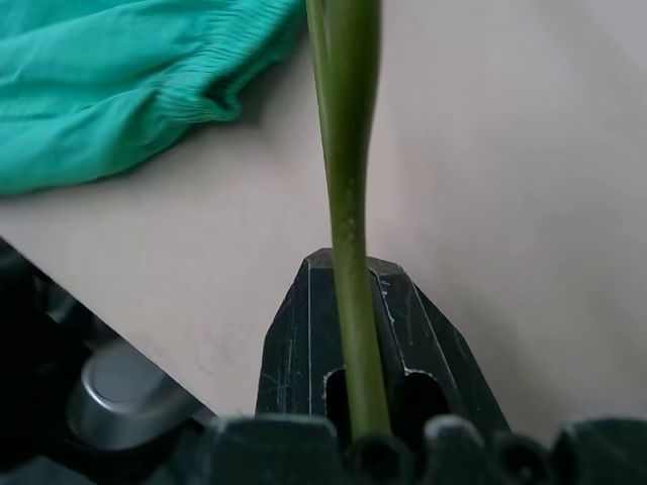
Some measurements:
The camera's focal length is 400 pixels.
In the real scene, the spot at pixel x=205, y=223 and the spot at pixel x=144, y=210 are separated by 1.4 inches, point to point.
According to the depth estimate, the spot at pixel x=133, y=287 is 7.5 inches from the camera.
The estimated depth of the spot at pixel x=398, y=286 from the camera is 2.7 inches.
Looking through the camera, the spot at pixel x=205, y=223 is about 7.1 inches away.
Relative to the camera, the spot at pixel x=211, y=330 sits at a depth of 6.8 inches.
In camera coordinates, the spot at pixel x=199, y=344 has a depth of 6.8 inches.
